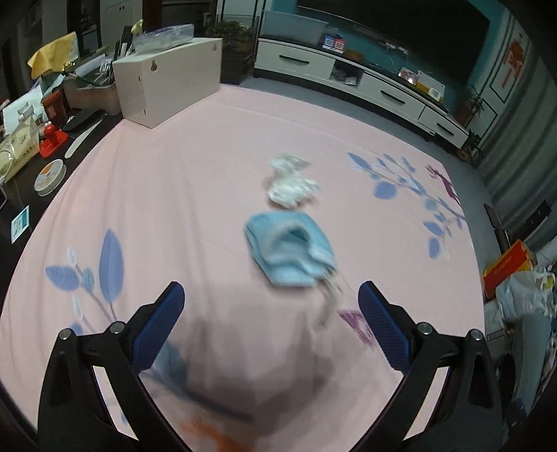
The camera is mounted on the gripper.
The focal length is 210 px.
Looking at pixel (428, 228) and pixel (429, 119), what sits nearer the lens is pixel (428, 228).
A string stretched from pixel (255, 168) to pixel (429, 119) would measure 195 centimeters.
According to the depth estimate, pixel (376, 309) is 8 centimeters from the camera.
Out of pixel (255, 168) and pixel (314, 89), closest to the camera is pixel (255, 168).
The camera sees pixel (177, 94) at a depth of 29 centimeters.
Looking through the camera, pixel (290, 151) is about 28 centimeters away.
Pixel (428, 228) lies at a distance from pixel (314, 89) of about 167 centimeters.
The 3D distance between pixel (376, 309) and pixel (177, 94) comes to 39 centimeters.
